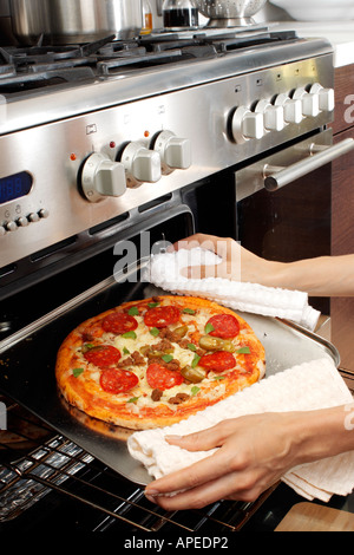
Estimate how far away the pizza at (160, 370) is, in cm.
97.6
